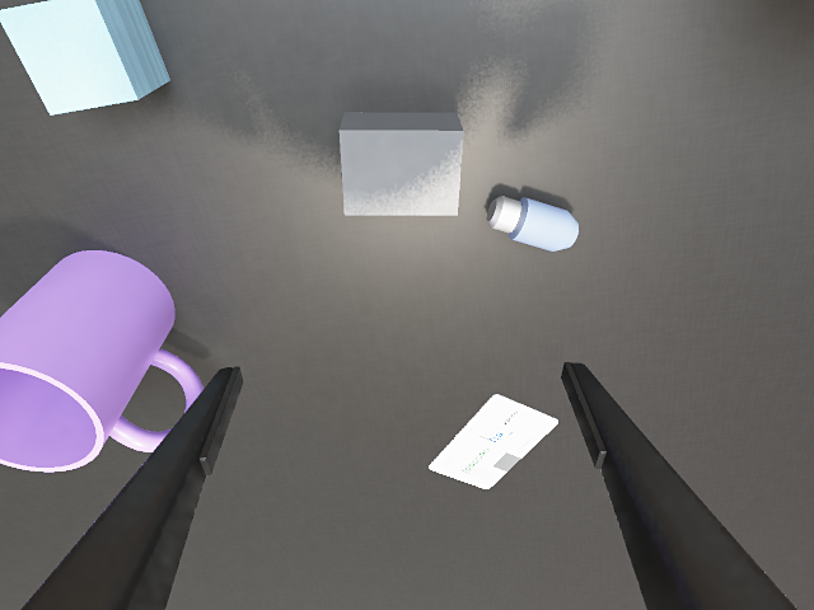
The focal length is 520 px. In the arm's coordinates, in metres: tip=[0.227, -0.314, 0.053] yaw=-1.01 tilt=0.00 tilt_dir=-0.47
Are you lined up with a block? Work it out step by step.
Block: at (401, 163)
Where the gripper would land: (399, 200)
Offset right in the image ≈ 0.002 m
Offset up in the image ≈ 0.029 m
Image right, in the arm's axes = (cos(yaw), sin(yaw)) = (cos(-1.01), sin(-1.01)) = (0.532, -0.847)
Image up, in the arm's axes = (-sin(yaw), cos(yaw)) = (0.847, 0.532)
Move = offset right × image right + offset up × image up = 0.002 × (0.532, -0.847) + 0.029 × (0.847, 0.532) = (0.026, 0.014) m
Goal = tip + move = (0.227, -0.314) + (0.026, 0.014) = (0.253, -0.300) m
Length of the move = √(0.026² + 0.014²) = 0.030 m
Lined up (within 0.02 m)? 0.030 ≥ 0.02, so no
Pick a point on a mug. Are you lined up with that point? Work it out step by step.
Mug: at (87, 355)
Where the gripper would land: (399, 200)
Offset right in the image ≈ -0.135 m
Offset up in the image ≈ -0.038 m
Image right, in the arm's axes = (cos(yaw), sin(yaw)) = (cos(-1.01), sin(-1.01)) = (0.532, -0.847)
Image up, in the arm's axes = (-sin(yaw), cos(yaw)) = (0.847, 0.532)
Move = offset right × image right + offset up × image up = -0.135 × (0.532, -0.847) + (-0.038) × (0.847, 0.532) = (-0.104, 0.094) m
Goal = tip + move = (0.227, -0.314) + (-0.104, 0.094) = (0.123, -0.220) m
Length of the move = √((-0.104)² + 0.094²) = 0.140 m
Lined up (within 0.02 m)? 0.140 ≥ 0.02, so no
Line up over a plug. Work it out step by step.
Plug: at (533, 223)
Where the gripper would land: (399, 200)
Offset right in the image ≈ 0.064 m
Offset up in the image ≈ -0.004 m
Image right, in the arm's axes = (cos(yaw), sin(yaw)) = (cos(-1.01), sin(-1.01)) = (0.532, -0.847)
Image up, in the arm's axes = (-sin(yaw), cos(yaw)) = (0.847, 0.532)
Move = offset right × image right + offset up × image up = 0.064 × (0.532, -0.847) + (-0.004) × (0.847, 0.532) = (0.031, -0.056) m
Goal = tip + move = (0.227, -0.314) + (0.031, -0.056) = (0.258, -0.370) m
Length of the move = √(0.031² + (-0.056)²) = 0.064 m
Lined up already (within 0.02 m)? 0.064 ≥ 0.02, so no
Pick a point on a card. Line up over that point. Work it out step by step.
Card: at (492, 442)
Where the gripper would land: (399, 200)
Offset right in the image ≈ 0.063 m
Offset up in the image ≈ -0.182 m
Image right, in the arm's axes = (cos(yaw), sin(yaw)) = (cos(-1.01), sin(-1.01)) = (0.532, -0.847)
Image up, in the arm's axes = (-sin(yaw), cos(yaw)) = (0.847, 0.532)
Move = offset right × image right + offset up × image up = 0.063 × (0.532, -0.847) + (-0.182) × (0.847, 0.532) = (-0.121, -0.150) m
Goal = tip + move = (0.227, -0.314) + (-0.121, -0.150) = (0.106, -0.464) m
Length of the move = √((-0.121)² + (-0.150)²) = 0.193 m
Lined up already (within 0.02 m)? 0.193 ≥ 0.02, so no
